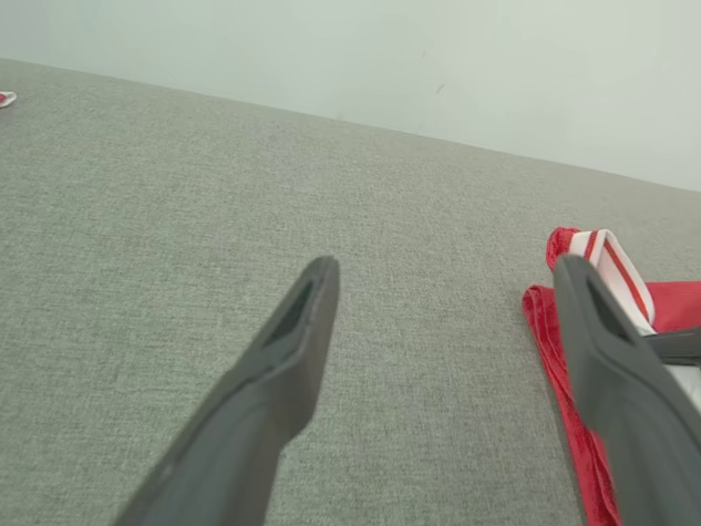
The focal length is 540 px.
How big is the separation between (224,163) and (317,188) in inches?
2.30

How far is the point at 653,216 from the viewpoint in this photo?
0.42m

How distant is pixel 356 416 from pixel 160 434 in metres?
0.07

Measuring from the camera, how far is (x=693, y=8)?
63.9 cm

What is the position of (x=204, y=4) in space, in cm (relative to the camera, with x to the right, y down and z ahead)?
(-16.2, -28.9, 62.4)

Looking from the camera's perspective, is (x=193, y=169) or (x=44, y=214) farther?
(x=193, y=169)

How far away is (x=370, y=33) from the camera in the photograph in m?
0.65

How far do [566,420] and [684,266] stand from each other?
0.679ft

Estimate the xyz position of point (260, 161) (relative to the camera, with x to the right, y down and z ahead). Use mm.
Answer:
(-56, -65, 353)

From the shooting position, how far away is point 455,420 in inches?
8.43

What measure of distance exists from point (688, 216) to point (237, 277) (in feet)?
1.31

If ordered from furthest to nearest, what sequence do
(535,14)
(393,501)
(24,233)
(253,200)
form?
(535,14), (253,200), (24,233), (393,501)

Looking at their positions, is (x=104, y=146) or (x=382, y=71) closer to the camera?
(x=104, y=146)

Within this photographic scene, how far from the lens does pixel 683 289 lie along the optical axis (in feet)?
0.83

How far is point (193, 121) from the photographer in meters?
0.39

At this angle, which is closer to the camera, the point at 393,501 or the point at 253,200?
the point at 393,501

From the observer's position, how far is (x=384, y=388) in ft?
0.72

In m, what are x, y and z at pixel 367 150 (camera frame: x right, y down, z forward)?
(0.012, -0.085, 0.409)

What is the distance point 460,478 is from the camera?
0.20 metres

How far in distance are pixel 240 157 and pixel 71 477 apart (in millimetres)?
218

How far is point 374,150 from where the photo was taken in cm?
41.3

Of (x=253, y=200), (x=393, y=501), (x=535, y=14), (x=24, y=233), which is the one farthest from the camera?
(x=535, y=14)

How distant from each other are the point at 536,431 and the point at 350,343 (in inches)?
3.43
